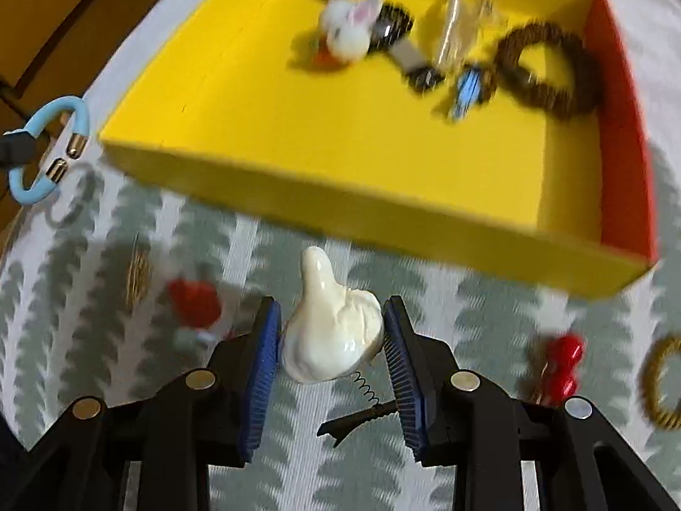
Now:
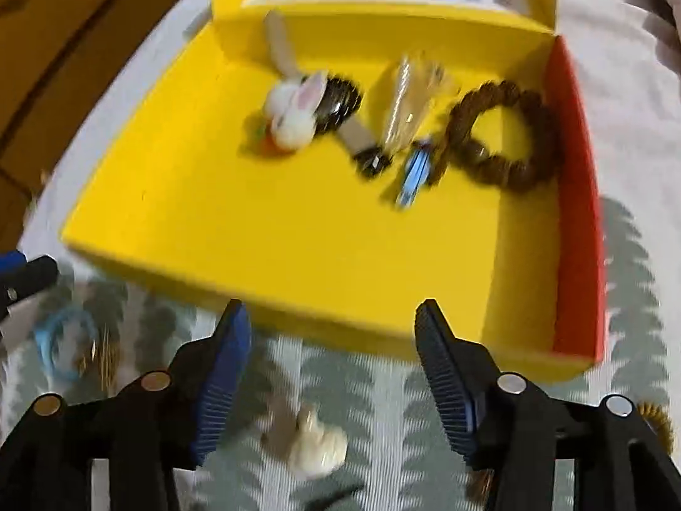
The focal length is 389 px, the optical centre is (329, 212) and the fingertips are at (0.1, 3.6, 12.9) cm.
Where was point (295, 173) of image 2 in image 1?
[348, 84]
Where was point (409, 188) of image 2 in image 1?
[461, 104]
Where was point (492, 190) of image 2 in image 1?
[539, 113]
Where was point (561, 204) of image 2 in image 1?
[601, 135]
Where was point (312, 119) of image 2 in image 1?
[367, 33]
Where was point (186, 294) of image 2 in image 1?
[229, 195]
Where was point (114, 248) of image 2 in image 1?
[160, 142]
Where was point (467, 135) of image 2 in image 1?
[514, 64]
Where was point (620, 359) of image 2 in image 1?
[658, 288]
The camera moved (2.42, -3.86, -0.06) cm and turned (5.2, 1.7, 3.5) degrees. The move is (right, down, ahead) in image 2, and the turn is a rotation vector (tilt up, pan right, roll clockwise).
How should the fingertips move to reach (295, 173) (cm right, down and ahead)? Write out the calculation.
Match in image 1: (348, 84)
Lens distortion: too large to triangulate
Depth by eye ≈ 28.0 cm
Right of the camera = (x - centre x) * depth / focal length = (295 - 329) * 28.0 / 389 = -2.4 cm
Down from the camera = (y - centre y) * depth / focal length = (173 - 212) * 28.0 / 389 = -2.8 cm
Offset = (right, down, depth) - fingertips = (-2.4, -2.8, 28.0) - (0.1, 3.6, 12.9) = (-2.5, -6.4, 15.1) cm
Is that point where the fingertips would close? no
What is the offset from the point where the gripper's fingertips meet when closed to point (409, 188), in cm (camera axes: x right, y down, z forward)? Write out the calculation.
Match in image 1: (461, 104)
Lens distortion: too large to triangulate
Depth by eye ≈ 23.8 cm
Right of the camera = (x - centre x) * depth / focal length = (409 - 329) * 23.8 / 389 = 4.9 cm
Down from the camera = (y - centre y) * depth / focal length = (188 - 212) * 23.8 / 389 = -1.5 cm
Offset = (right, down, depth) - fingertips = (4.9, -1.5, 23.8) - (0.1, 3.6, 12.9) = (4.8, -5.1, 10.9) cm
Is that point where the fingertips would close? no
